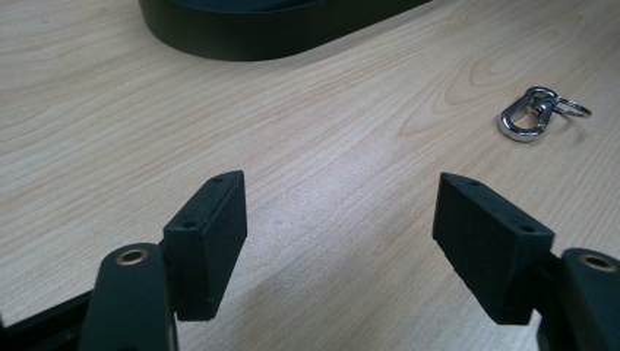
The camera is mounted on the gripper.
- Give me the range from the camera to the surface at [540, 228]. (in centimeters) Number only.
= 6.7
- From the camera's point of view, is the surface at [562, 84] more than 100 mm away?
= yes
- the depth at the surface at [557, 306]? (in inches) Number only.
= 2.4
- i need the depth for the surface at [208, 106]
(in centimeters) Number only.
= 17.7
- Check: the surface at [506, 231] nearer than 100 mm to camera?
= yes
